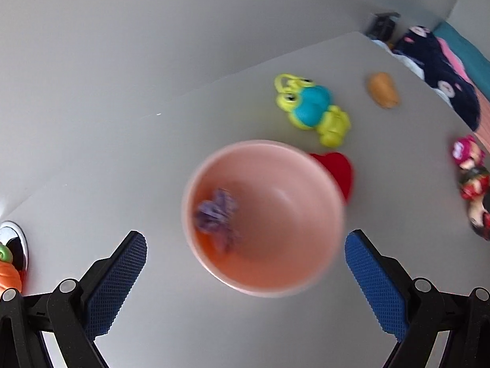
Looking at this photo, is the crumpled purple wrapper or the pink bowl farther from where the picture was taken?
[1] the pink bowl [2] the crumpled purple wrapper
1
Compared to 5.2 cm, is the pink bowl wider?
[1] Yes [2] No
1
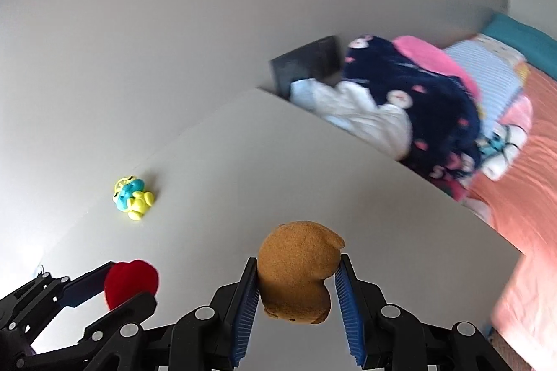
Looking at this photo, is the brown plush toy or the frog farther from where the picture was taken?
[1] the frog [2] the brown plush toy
1
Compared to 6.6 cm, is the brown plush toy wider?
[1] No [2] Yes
1
